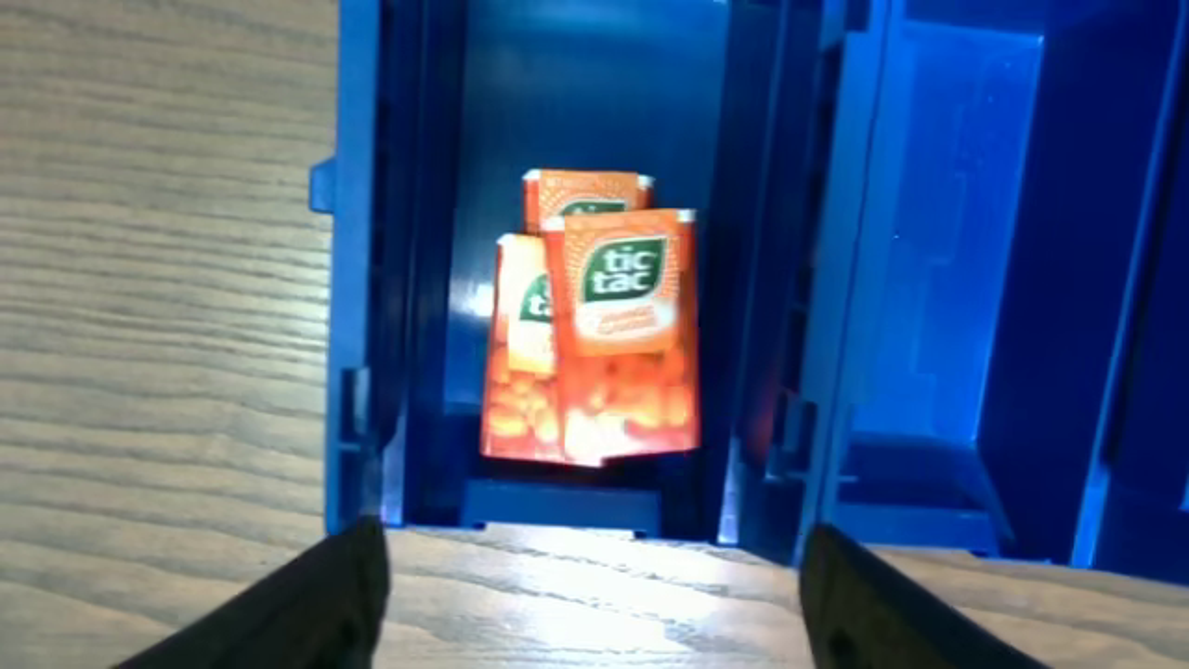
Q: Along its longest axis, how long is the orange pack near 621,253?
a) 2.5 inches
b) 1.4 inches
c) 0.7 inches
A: a) 2.5 inches
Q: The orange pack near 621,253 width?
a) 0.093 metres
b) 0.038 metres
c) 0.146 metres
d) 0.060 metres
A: b) 0.038 metres
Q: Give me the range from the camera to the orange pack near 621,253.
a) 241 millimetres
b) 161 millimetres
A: b) 161 millimetres
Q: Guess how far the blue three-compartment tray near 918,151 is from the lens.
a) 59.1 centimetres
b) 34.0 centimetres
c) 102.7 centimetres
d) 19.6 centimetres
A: d) 19.6 centimetres
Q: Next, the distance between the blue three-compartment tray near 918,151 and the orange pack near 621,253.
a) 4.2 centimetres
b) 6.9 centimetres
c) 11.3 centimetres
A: c) 11.3 centimetres
